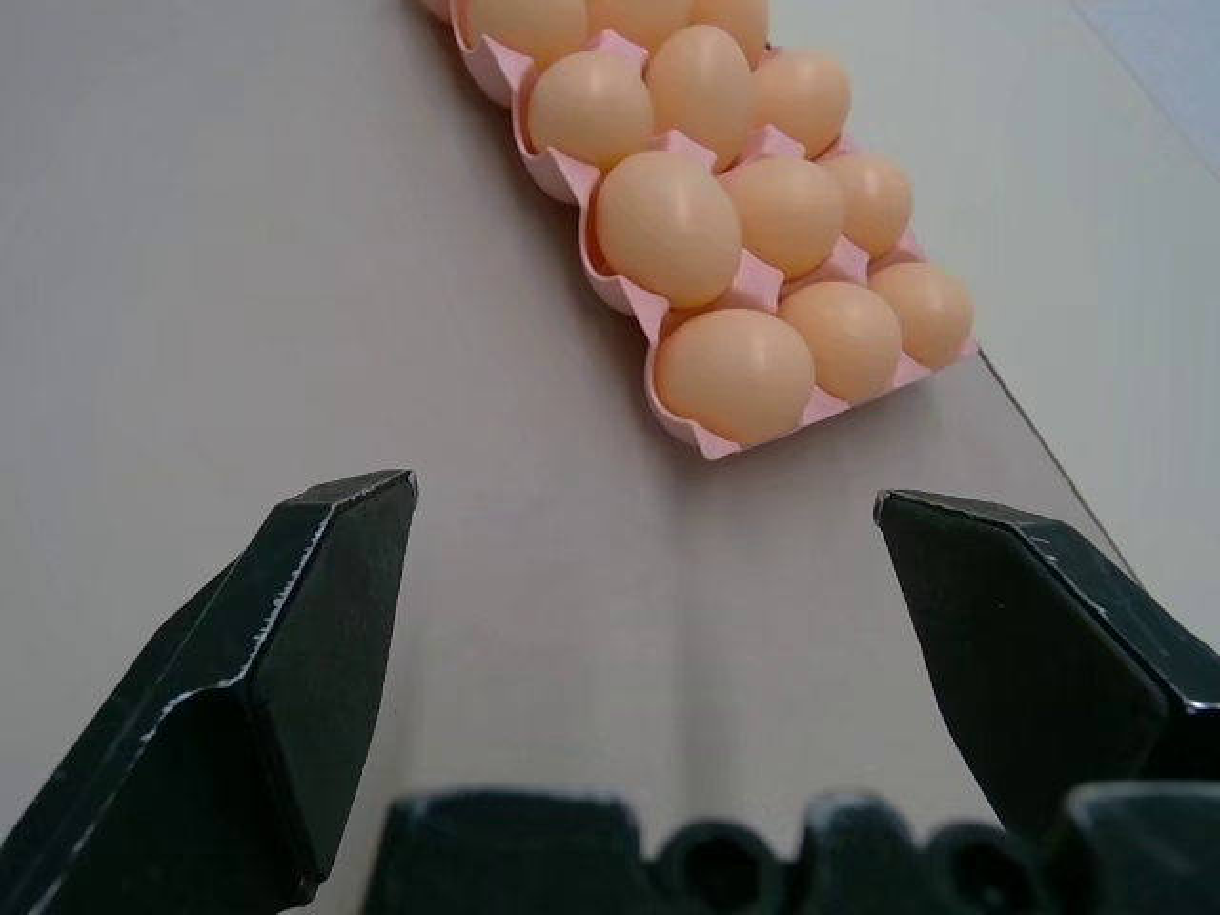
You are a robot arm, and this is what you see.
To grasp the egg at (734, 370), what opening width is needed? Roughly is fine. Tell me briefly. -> Looks like 0.04 m.
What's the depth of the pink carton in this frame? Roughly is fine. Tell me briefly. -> 0.23 m, roughly.
